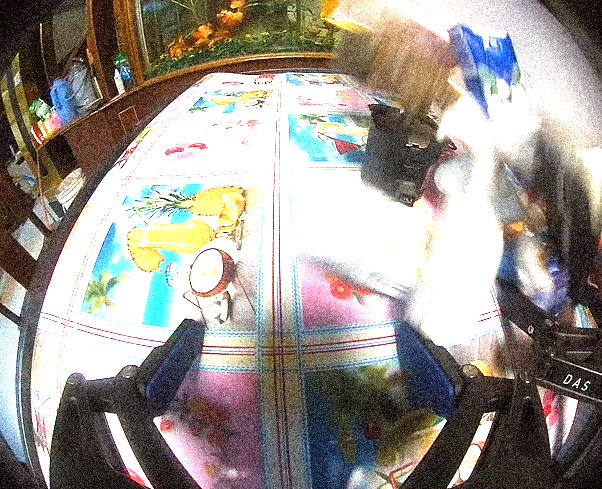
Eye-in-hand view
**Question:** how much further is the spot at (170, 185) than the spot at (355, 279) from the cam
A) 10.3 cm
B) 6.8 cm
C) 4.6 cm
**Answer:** C

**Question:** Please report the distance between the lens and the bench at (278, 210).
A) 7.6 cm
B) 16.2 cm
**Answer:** B

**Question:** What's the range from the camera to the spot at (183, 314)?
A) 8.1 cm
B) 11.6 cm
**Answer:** B

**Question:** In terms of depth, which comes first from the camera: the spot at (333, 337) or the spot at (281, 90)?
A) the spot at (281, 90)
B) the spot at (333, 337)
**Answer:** B

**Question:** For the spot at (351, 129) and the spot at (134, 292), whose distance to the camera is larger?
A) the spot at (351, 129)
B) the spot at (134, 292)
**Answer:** A

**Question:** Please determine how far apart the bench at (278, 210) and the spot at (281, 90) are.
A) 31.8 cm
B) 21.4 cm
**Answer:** A

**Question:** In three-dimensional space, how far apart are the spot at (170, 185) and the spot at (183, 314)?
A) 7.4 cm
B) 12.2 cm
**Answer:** B

